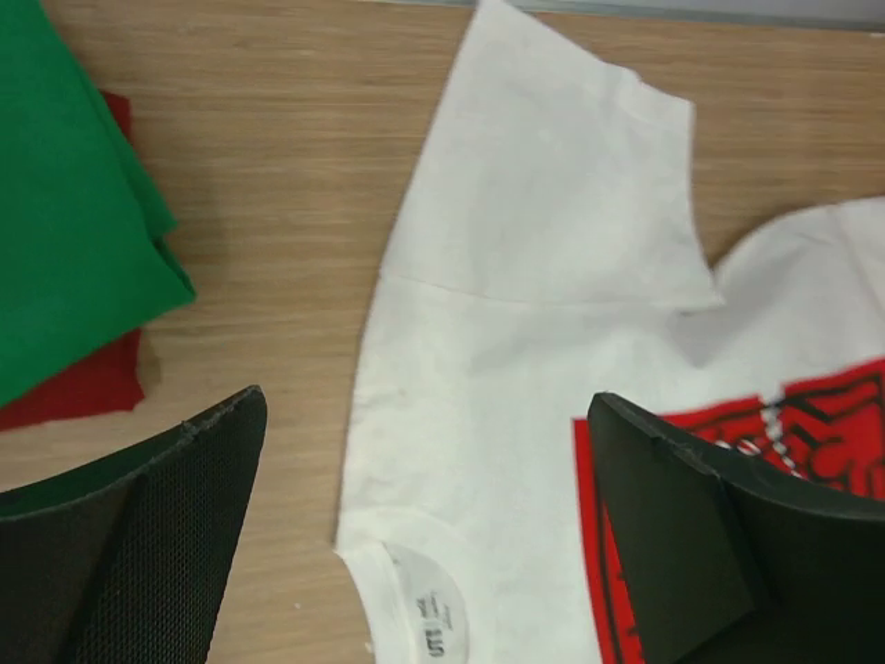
Question: Looking at the image, is the folded green t-shirt at [69, 209] situated on the gripper's left or right?
[1] left [2] right
Answer: [1]

Question: L/R offset to the red t-shirt at [82, 396] from the tips?
[1] left by 0.20 m [2] right by 0.20 m
Answer: [1]

Question: In gripper-forward terms, how far away is the folded green t-shirt at [69, 209] from the tips?
[1] 0.06 m [2] 0.14 m
Answer: [2]

Question: Robot, is the neck label at [432, 617] under 0.1 m from your finger tips?
[1] Yes [2] No
Answer: [2]

Question: I need the approach-axis distance from the fingertips to the red t-shirt at [82, 396].
[1] 0.05 m [2] 0.09 m [3] 0.16 m [4] 0.03 m
Answer: [2]

